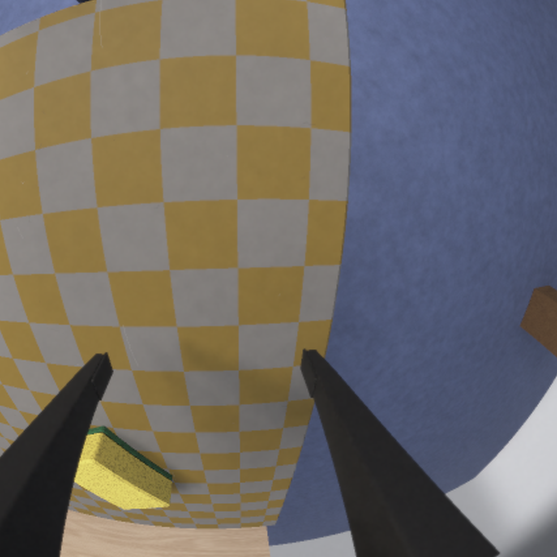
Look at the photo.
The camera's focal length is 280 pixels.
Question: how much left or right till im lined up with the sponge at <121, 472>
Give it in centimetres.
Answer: Left 7.6 cm

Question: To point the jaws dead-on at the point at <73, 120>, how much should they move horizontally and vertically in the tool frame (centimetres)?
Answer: Left 6.1 cm and up 10.6 cm

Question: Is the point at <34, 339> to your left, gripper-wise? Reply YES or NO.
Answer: YES

